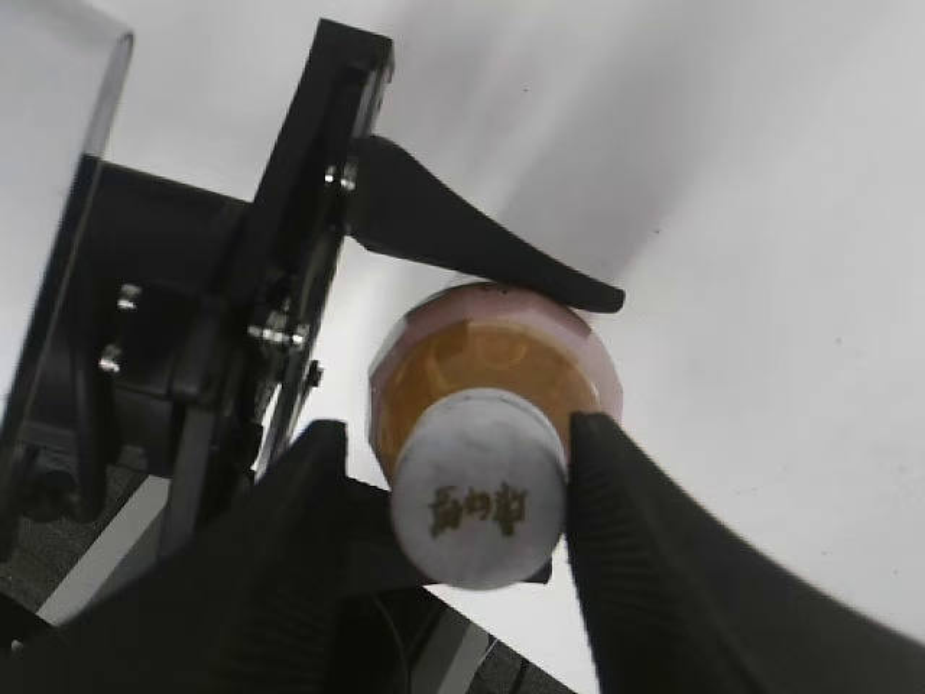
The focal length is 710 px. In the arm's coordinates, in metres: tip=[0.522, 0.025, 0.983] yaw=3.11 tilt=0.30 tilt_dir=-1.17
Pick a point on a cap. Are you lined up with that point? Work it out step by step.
Cap: pixel (477, 503)
Where the gripper would land: (459, 469)
Error right in the picture ≈ 0.004 m
Error up in the picture ≈ -0.004 m
Picture right, in the arm's axes = (cos(yaw), sin(yaw)) = (cos(3.11), sin(3.11)) = (-1.000, 0.032)
Picture up, in the arm's axes = (-sin(yaw), cos(yaw)) = (-0.032, -1.000)
Move = error right × picture right + error up × picture up = 0.004 × (-1.000, 0.032) + (-0.004) × (-0.032, -1.000) = (-0.004, 0.004) m
Goal = tip + move = (0.522, 0.025) + (-0.004, 0.004) = (0.518, 0.029) m
Distance to move = √((-0.004)² + 0.004²) = 0.006 m
Lined up (within 0.02 m)? 0.006 < 0.02, so yes
